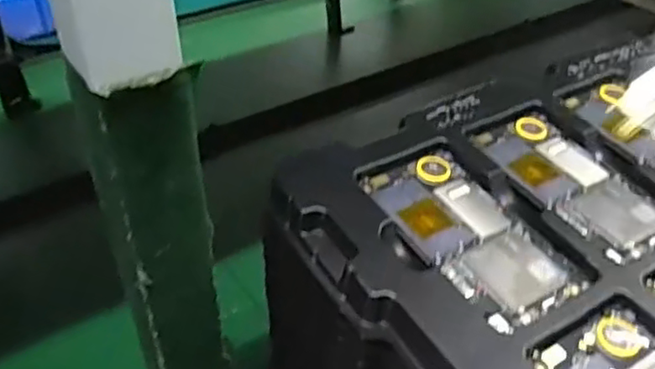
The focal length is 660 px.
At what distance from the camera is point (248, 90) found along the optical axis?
86.5cm

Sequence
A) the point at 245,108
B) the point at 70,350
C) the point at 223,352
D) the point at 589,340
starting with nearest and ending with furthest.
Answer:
the point at 589,340 < the point at 223,352 < the point at 70,350 < the point at 245,108

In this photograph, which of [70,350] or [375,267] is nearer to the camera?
[375,267]

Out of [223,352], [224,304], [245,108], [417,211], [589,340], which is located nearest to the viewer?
[589,340]

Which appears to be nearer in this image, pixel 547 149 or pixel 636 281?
pixel 636 281

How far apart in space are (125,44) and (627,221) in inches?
10.99

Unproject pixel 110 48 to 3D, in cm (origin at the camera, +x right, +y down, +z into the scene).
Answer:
(-8.7, -5.5, 26.8)

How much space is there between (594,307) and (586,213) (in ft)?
0.225

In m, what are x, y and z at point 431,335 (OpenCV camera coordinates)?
(0.047, 0.069, 0.296)

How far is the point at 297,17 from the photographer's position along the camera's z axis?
0.963m

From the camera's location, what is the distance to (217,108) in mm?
822

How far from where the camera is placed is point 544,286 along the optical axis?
0.327 metres

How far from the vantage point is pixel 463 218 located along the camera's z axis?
0.363 meters

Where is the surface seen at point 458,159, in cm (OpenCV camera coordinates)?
(8.0, -1.5, 39.9)

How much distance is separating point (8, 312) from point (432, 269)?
574 mm

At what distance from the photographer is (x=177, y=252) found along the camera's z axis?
347 millimetres

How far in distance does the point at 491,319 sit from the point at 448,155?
122 mm

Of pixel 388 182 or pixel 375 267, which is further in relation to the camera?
pixel 388 182

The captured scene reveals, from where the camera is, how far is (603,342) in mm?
306

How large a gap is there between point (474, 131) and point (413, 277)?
135 mm

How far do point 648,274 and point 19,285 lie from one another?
2.124ft

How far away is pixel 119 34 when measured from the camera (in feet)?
0.878

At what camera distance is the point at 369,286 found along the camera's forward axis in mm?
317
